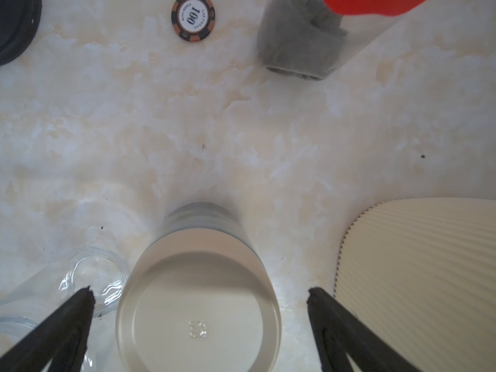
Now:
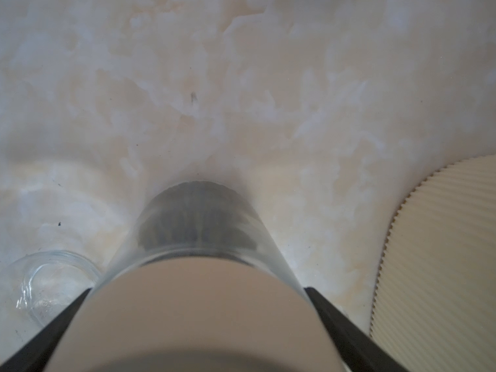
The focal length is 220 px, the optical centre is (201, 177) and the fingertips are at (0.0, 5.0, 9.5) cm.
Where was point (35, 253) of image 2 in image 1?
[81, 248]
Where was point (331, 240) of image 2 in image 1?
[298, 254]
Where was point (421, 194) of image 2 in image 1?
[360, 223]
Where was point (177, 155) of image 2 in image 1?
[190, 183]
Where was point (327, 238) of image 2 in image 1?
[295, 252]
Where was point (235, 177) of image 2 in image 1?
[230, 202]
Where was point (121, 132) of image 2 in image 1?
[154, 166]
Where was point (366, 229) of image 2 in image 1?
[324, 248]
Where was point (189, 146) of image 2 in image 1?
[198, 178]
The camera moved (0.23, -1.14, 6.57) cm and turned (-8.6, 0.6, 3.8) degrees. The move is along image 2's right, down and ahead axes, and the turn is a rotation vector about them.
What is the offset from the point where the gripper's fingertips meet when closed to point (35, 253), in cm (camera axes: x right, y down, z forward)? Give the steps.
Same point in image 1: (81, 248)
Lens distortion: small
Without the rotation = (81, 248) rotated by (8.6, -0.6, -3.8) degrees = (86, 221)
Disparity in x = 86 − 35 = 51 px
Pixels from centre = 86 − 201 = -115 px
Depth = (focal length × move right − pixels from centre × move ahead) / disparity = (220 × 0.23 − (-115) × 6.57) / 51 = (50.6 − (-755.55)) / 51 = 806.15 / 51 = 15.8 cm
Right of the camera ≈ -12.0 cm
Down from the camera ≈ 5.1 cm
From the fingertips = (right, down, depth) − fingertips = (-12.0, 5.1, 15.8) − (0.0, 5.0, 9.5) = (-12.0, 0.1, 6.3) cm
Would the fingertips close on that exact spot? no
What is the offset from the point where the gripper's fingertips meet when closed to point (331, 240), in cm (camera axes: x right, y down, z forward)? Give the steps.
Same point in image 1: (298, 254)
Lens distortion: small
Without the rotation = (298, 254) rotated by (8.6, -0.6, -3.8) degrees = (295, 212)
Disparity in x = 295 − 331 = -36 px
Pixels from centre = 295 − 201 = 94 px
Depth = (focal length × move right − pixels from centre × move ahead) / disparity = (220 × 0.23 − 94 × 6.57) / (-36) = (50.6 − 617.58) / (-36) = -566.98 / (-36) = 15.7 cm
Right of the camera ≈ 9.3 cm
Down from the camera ≈ 4.2 cm
From the fingertips = (right, down, depth) − fingertips = (9.3, 4.2, 15.7) − (0.0, 5.0, 9.5) = (9.3, -0.8, 6.2) cm
Would the fingertips close on that exact spot? no
